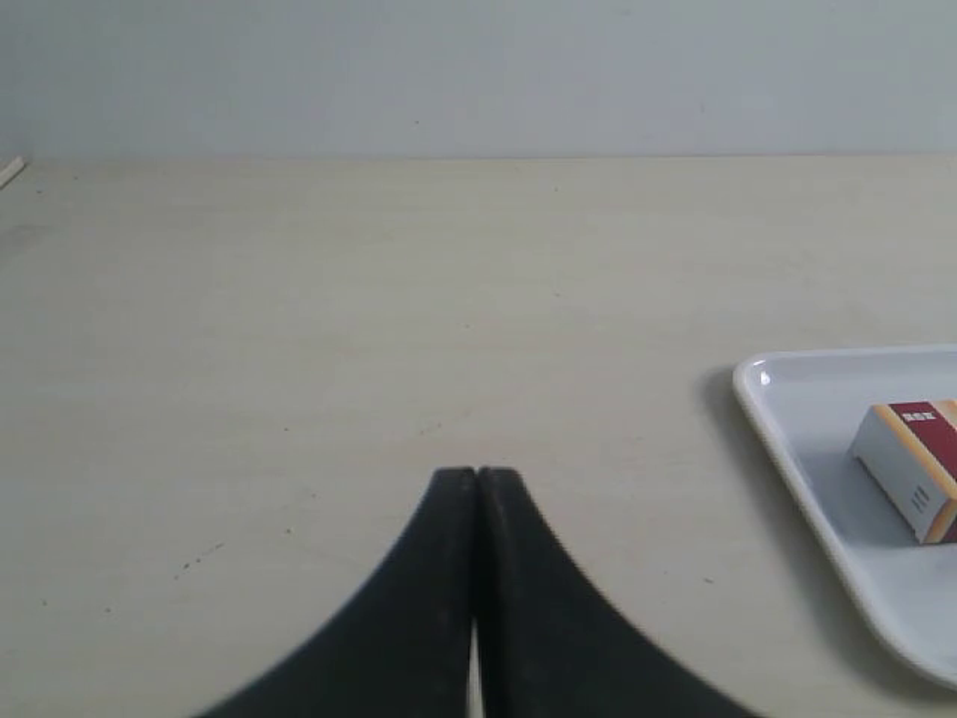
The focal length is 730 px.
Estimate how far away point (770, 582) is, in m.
0.306
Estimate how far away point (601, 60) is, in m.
0.626
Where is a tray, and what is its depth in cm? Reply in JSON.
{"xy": [793, 450], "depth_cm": 36.8}
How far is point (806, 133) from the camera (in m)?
0.675
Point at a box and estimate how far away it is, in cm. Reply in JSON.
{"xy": [915, 462], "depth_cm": 31.5}
